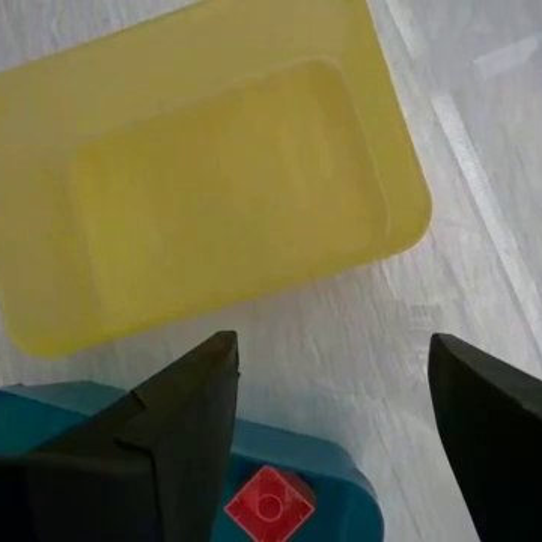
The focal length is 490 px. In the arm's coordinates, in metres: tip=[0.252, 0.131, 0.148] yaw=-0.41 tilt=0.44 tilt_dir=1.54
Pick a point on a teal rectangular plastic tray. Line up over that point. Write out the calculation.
Teal rectangular plastic tray: at (9, 419)
Where the gripper would land: (361, 321)
Gap right in the picture ~ -0.156 m
Gap up in the picture ~ -0.044 m
Picture right, in the arm's axes = (cos(yaw), sin(yaw)) = (cos(-0.41), sin(-0.41)) = (0.917, -0.399)
Picture up, in the arm's axes = (-sin(yaw), cos(yaw)) = (0.399, 0.917)
Move = gap right * picture right + gap up * picture up = -0.156 * (0.917, -0.399) + (-0.044) * (0.399, 0.917) = (-0.161, 0.022) m
New position = tip + move = (0.252, 0.131) + (-0.161, 0.022) = (0.091, 0.153) m
Distance to move = sqrt((-0.161)**2 + 0.022**2) = 0.162 m
Already lined up (within 0.02 m)? 0.162 >= 0.02, so no
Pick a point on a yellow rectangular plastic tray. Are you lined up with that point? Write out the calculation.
Yellow rectangular plastic tray: at (38, 240)
Where the gripper would land: (361, 321)
Gap right in the picture ~ -0.184 m
Gap up in the picture ~ 0.044 m
Picture right, in the arm's axes = (cos(yaw), sin(yaw)) = (cos(-0.41), sin(-0.41)) = (0.917, -0.399)
Picture up, in the arm's axes = (-sin(yaw), cos(yaw)) = (0.399, 0.917)
Move = gap right * picture right + gap up * picture up = -0.184 * (0.917, -0.399) + 0.044 * (0.399, 0.917) = (-0.151, 0.114) m
New position = tip + move = (0.252, 0.131) + (-0.151, 0.114) = (0.101, 0.245) m
Distance to move = sqrt((-0.151)**2 + 0.114**2) = 0.189 m
Lined up (within 0.02 m)? 0.189 >= 0.02, so no
